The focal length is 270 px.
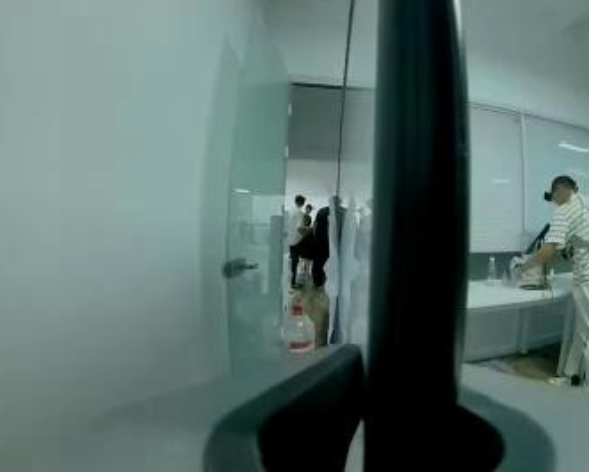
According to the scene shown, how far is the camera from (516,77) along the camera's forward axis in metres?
1.622

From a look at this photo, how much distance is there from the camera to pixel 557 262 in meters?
1.708

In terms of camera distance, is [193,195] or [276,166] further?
[276,166]

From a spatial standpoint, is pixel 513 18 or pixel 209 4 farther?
pixel 513 18

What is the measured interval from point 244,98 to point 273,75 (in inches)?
19.10

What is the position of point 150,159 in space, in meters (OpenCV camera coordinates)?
(-0.495, -0.246, 0.886)

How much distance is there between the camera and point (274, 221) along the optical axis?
1.842m

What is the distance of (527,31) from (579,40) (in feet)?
2.741

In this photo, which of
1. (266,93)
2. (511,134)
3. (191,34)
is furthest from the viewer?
(511,134)

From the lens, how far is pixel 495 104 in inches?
65.67

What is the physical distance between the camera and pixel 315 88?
6.610 feet

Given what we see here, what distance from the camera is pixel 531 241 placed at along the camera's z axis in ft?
5.709

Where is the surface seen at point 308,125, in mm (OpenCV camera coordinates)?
(87, -887, 2074)

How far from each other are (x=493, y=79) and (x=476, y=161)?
81.8 centimetres

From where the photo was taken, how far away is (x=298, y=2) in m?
1.803

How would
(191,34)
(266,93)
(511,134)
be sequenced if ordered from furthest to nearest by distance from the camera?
(511,134), (266,93), (191,34)

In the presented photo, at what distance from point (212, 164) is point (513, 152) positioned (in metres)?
2.299

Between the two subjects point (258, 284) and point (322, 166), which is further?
point (322, 166)

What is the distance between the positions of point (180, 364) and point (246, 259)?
54.7 cm

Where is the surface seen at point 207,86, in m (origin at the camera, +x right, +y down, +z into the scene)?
(-0.435, -0.678, 1.172)

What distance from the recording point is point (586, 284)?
108.0 centimetres

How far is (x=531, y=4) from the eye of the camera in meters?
1.367

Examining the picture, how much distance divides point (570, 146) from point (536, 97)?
62.8 centimetres
